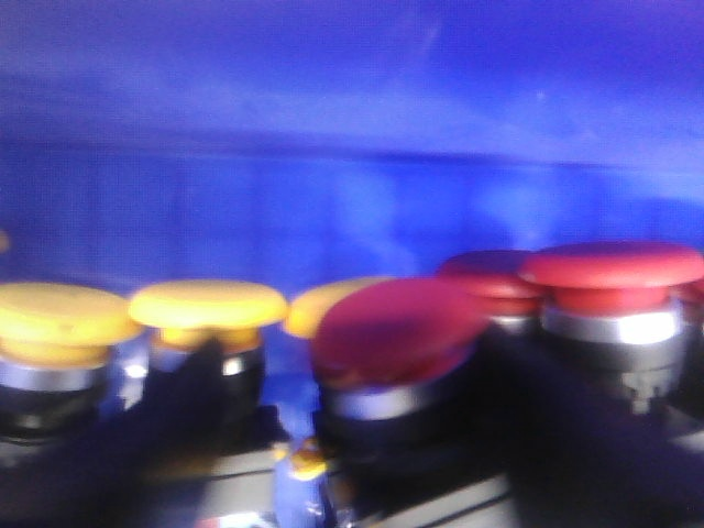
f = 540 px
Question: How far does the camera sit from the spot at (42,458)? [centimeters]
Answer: 6.7 cm

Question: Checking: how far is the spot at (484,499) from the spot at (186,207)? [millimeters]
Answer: 104 mm

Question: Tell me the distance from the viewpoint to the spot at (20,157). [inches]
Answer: 5.6 in

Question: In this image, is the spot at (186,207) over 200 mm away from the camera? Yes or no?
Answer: No

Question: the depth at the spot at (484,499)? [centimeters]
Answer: 9.2 cm

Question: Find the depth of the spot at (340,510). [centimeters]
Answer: 9.7 cm

